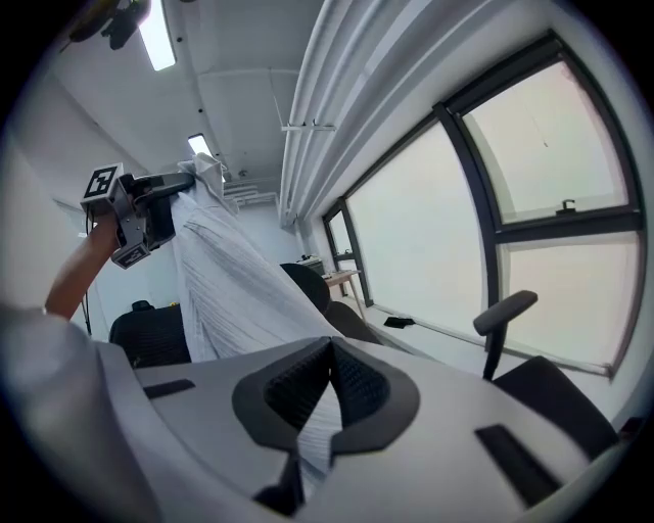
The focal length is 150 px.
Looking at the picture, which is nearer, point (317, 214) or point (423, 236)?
point (423, 236)

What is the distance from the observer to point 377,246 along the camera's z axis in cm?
179.2

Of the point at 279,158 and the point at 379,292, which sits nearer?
the point at 379,292

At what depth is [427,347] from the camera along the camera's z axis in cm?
102.0

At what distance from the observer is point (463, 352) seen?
0.808 metres

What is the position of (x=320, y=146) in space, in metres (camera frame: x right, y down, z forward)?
(-0.097, -1.048, 1.212)

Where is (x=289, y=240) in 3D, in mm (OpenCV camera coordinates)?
(-994, -505, 3621)

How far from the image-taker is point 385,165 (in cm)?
129.0

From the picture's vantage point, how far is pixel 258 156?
8.324 ft

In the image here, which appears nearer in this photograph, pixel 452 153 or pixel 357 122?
pixel 452 153

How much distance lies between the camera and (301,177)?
1675mm

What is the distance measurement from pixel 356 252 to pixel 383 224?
2.160 ft

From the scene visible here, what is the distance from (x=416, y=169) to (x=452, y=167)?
304mm

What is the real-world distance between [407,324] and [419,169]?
1.443 m

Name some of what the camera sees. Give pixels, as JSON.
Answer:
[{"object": "black chair", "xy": [307, 289]}, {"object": "pale striped clothing", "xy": [230, 291]}]

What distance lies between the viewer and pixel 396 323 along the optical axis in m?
1.507

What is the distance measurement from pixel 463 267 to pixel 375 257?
1.060m

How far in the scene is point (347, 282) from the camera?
286.9 centimetres
